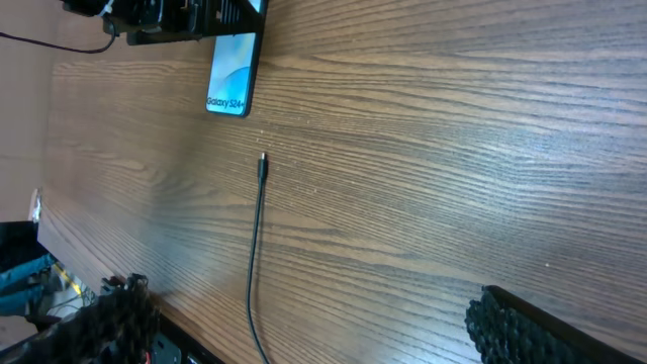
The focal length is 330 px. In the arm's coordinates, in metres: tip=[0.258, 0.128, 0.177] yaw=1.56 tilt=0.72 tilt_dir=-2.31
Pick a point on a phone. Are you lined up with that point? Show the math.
Phone: at (237, 50)
Spot straight below the gripper: (454, 232)
Offset right in the picture ≈ -0.239 m
Offset up in the picture ≈ 0.195 m
Picture right, in the arm's axes = (cos(yaw), sin(yaw)) = (cos(1.56), sin(1.56)) = (0.011, 1.000)
Picture up, in the arm's axes = (-sin(yaw), cos(yaw)) = (-1.000, 0.011)
Move = offset right · picture right + offset up · picture up = -0.239 · (0.011, 1.000) + 0.195 · (-1.000, 0.011) = (-0.198, -0.237) m
New position = tip + move = (0.258, 0.128) + (-0.198, -0.237) = (0.060, -0.109) m
Length of the move = √((-0.198)² + (-0.237)²) = 0.309 m
Lined up (within 0.02 m)? 0.309 ≥ 0.02, so no
